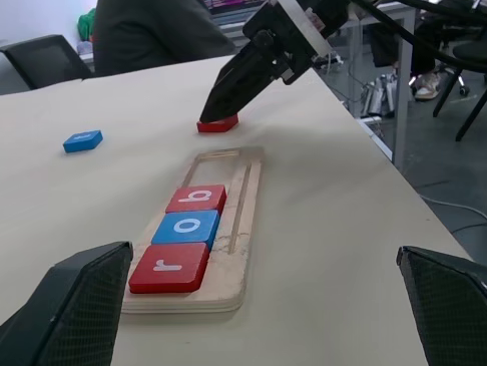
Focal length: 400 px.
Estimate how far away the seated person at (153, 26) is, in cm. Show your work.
Real size ≈ 30.3 cm
Edges: (94, 33), (211, 20)
Size in the image = √((211 - 94)² + (33 - 20)²) = 118 px
Distance from the camera = focal length · real size / size in the image = 400 · 30.3 / 118 = 102.7 cm
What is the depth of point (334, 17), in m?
0.270
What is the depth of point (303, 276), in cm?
17.9
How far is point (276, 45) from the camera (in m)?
0.279
